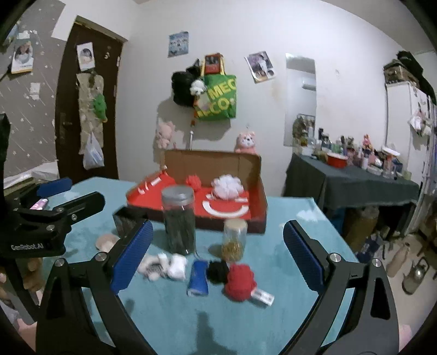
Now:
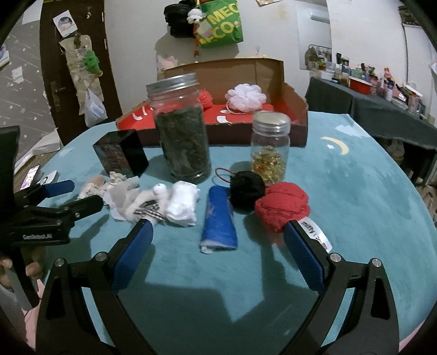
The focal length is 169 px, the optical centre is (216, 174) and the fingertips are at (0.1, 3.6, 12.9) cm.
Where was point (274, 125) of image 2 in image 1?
[235, 230]
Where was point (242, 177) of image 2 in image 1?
[213, 268]
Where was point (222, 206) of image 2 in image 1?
[201, 272]
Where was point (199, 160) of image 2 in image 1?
[188, 242]
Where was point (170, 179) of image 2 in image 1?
[168, 249]
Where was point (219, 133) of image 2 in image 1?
[203, 222]
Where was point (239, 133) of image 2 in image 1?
[217, 224]
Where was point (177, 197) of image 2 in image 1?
[174, 264]
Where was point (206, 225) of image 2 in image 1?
[191, 281]
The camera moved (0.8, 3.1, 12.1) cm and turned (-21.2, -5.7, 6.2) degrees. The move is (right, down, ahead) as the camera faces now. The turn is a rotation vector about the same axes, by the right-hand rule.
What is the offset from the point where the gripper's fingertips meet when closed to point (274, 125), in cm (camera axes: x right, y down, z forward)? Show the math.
Match in image 1: (235, 230)
Lens distortion: too large to triangulate
Depth ~ 14.4 cm
Right of the camera ~ 5.3 cm
Down from the camera ~ -4.5 cm
Offset = (right, down, depth) - fingertips = (5.3, -4.5, 14.4) - (0.1, 3.6, 12.9) = (5.2, -8.1, 1.5) cm
Between the fingers? no
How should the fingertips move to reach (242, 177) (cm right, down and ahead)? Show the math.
Match in image 1: (213, 268)
Lens distortion: too large to triangulate
Depth ~ 15.2 cm
Right of the camera = (x - centre x) * depth / focal length = (242 - 216) * 15.2 / 169 = 2.3 cm
Down from the camera = (y - centre y) * depth / focal length = (177 - 174) * 15.2 / 169 = 0.3 cm
Offset = (right, down, depth) - fingertips = (2.3, 0.3, 15.2) - (0.1, 3.6, 12.9) = (2.2, -3.3, 2.3) cm
Between the fingers? no
